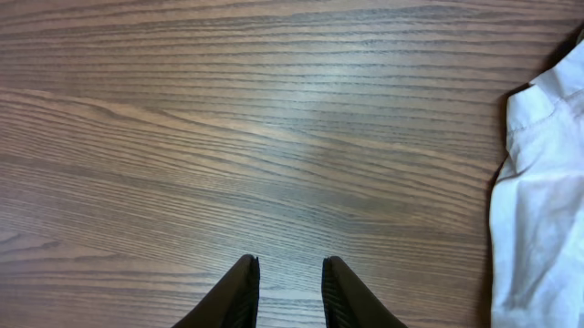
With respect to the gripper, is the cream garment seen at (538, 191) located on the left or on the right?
Relative to my fingers, the cream garment seen at (538, 191) is on my right.
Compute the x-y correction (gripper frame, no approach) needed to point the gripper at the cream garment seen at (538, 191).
The in-plane displacement from the gripper axis to the cream garment seen at (538, 191) amounts to 0.205 metres right and 0.051 metres down.
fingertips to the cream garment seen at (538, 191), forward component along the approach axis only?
The gripper's remaining advance to be level with the cream garment seen at (538, 191) is 0.140 metres.
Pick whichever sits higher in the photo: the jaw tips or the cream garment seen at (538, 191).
In the photo, the cream garment seen at (538, 191) appears higher than the jaw tips.
